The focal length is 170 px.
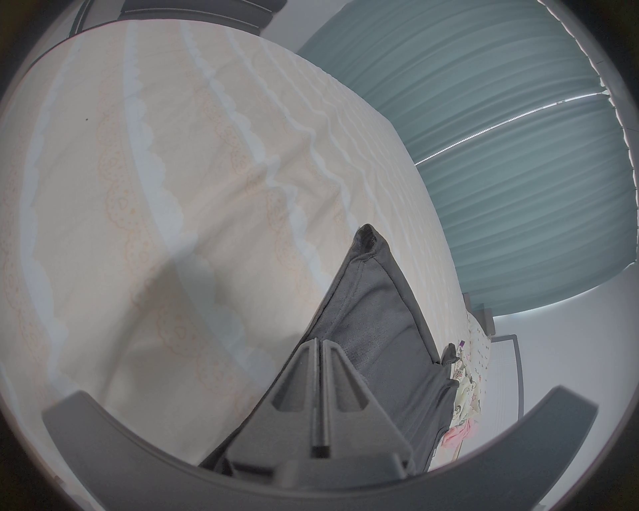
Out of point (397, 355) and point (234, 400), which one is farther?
point (397, 355)

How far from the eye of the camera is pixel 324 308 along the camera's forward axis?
5.05 inches

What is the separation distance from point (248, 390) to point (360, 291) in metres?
0.116

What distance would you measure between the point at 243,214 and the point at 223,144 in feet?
0.188

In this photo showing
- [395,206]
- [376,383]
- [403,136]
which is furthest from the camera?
[403,136]

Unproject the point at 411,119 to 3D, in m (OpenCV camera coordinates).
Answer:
(0.763, -1.122, 1.080)

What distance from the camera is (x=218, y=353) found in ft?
0.237

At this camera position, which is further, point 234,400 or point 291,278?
point 291,278

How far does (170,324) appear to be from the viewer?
6.1cm

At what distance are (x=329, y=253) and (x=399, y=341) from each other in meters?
0.143

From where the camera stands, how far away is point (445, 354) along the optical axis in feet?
1.154

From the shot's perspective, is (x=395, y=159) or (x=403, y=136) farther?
(x=403, y=136)

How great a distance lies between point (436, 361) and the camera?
0.276m

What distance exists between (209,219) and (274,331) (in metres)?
0.075

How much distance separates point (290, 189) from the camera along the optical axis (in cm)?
13.5

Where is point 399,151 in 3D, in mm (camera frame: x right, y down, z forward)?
(352, -452, 641)

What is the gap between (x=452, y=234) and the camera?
1.306 m

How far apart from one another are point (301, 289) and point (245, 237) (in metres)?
0.052

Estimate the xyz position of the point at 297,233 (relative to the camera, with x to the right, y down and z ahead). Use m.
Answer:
(-0.016, -0.017, 0.129)

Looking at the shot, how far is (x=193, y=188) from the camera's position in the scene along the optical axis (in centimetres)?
8.2

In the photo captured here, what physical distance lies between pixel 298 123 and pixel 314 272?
0.572 ft

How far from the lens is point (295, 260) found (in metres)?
0.122

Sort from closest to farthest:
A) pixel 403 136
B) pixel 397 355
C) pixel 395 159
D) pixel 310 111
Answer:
pixel 397 355 < pixel 310 111 < pixel 395 159 < pixel 403 136
